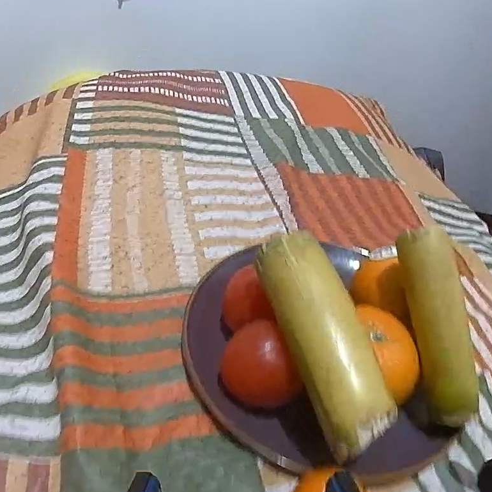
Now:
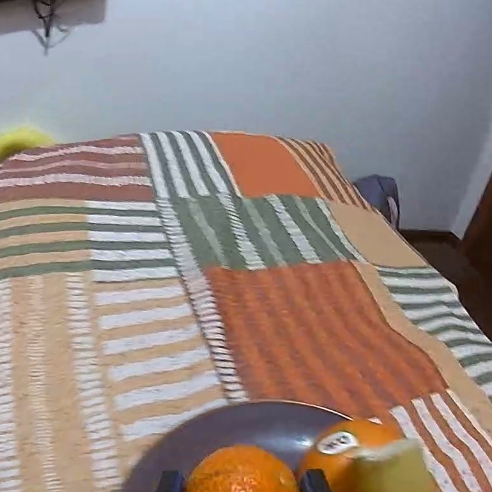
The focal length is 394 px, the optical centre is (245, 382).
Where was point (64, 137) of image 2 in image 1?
hidden
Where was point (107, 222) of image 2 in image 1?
[193, 123]
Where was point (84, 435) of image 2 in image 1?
[171, 250]
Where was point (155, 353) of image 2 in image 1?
[233, 208]
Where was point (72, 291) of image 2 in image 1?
[165, 162]
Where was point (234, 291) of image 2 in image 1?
[298, 182]
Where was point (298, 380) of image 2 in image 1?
[349, 243]
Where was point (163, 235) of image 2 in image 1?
[240, 139]
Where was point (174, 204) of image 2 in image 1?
[248, 120]
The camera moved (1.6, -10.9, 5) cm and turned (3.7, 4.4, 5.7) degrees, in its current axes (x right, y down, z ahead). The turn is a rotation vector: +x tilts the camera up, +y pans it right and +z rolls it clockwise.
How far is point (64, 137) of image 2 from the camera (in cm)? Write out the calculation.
In image 1: hidden, so can't triangulate
Depth by eye ≈ 86.8 cm
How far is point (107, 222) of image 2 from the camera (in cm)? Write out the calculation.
In image 1: (193, 123)
Lens distortion: too large to triangulate
Depth by eye ≈ 33.9 cm
